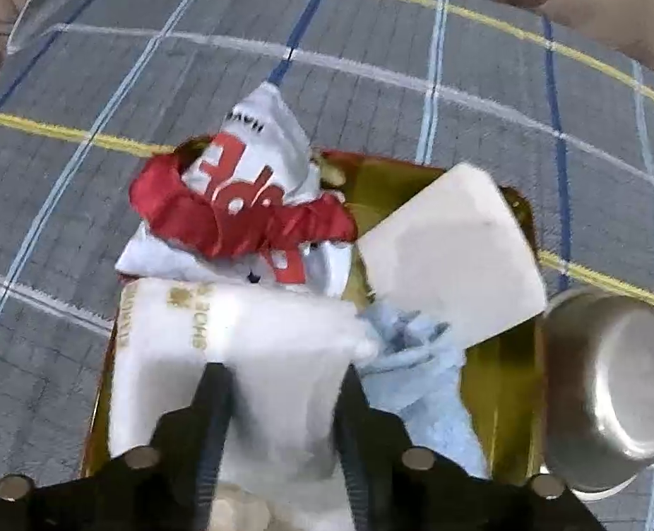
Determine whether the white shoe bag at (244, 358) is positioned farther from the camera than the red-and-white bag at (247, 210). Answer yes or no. no
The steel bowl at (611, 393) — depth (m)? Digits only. 0.17
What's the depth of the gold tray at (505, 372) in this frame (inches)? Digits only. 8
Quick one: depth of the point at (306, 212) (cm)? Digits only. 19
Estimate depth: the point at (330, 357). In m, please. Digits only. 0.11
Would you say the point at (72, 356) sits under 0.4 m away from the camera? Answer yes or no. yes
